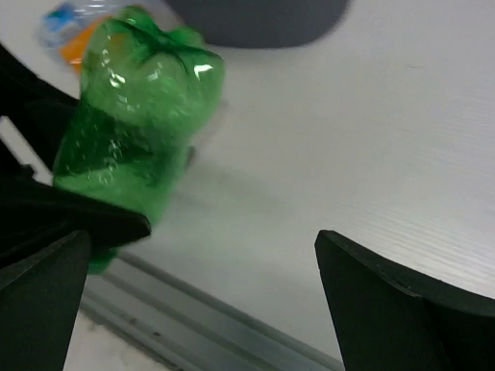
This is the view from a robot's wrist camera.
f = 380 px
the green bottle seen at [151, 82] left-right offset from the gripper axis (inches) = left: 0.8
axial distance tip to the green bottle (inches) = 1.9
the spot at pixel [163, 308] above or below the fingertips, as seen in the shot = below
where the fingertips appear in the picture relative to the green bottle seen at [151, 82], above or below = below
